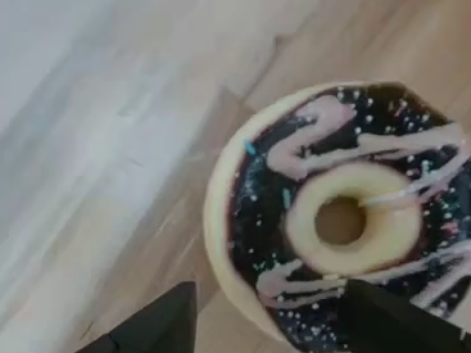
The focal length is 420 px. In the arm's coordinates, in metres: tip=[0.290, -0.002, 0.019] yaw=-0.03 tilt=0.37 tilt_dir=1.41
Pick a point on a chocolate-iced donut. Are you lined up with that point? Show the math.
Chocolate-iced donut: pixel (344, 229)
Spot straight below the gripper: (276, 298)
Gap right in the image ≈ 0.021 m
Gap up in the image ≈ 0.019 m
Image right, in the arm's axes = (cos(yaw), sin(yaw)) = (cos(-0.03), sin(-0.03)) = (1.000, -0.030)
Image up, in the arm's axes = (-sin(yaw), cos(yaw)) = (0.030, 1.000)
Move = gap right · image right + gap up · image up = 0.021 · (1.000, -0.030) + 0.019 · (0.030, 1.000) = (0.022, 0.018) m
Goal = tip + move = (0.290, -0.002) + (0.022, 0.018) = (0.312, 0.016) m
Distance to move = √(0.022² + 0.018²) = 0.028 m
Lined up (within 0.02 m)? 0.028 ≥ 0.02, so no
